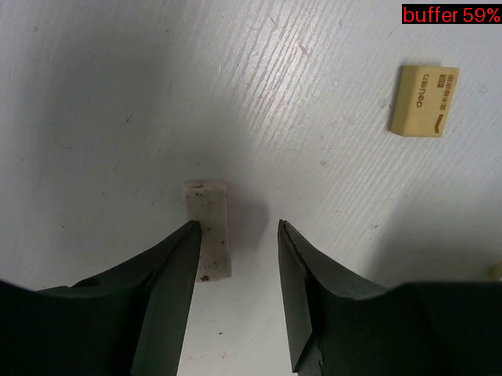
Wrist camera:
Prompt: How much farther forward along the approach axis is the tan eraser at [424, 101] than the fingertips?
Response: Approx. 4.1 cm.

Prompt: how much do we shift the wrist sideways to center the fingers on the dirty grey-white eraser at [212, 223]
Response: Left by 1.3 cm.

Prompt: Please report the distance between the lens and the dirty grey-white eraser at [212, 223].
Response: Approx. 15.2 cm.

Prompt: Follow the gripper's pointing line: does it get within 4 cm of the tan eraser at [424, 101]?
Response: No.

